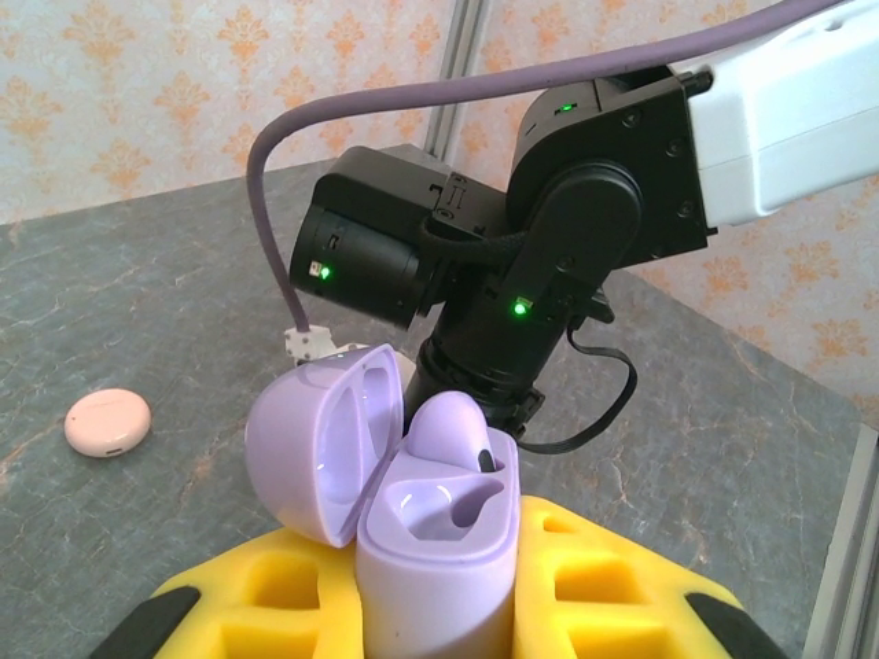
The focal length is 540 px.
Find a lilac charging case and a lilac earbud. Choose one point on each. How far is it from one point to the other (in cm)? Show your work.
Lilac charging case: at (334, 472), depth ≈ 7.1 cm
Lilac earbud: at (449, 429), depth ≈ 8.2 cm
Difference in the image plane ≈ 1.6 cm
Depth difference = 8.2 − 7.1 = 1.1 cm
Distance = √(difference in the image plane² + depth difference²) = √(1.6² + 1.1²) = 1.9 cm
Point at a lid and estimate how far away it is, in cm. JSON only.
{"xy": [324, 426], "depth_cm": 6.6}
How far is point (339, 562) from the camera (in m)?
0.067
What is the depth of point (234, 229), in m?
0.576
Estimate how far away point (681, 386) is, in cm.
54.3
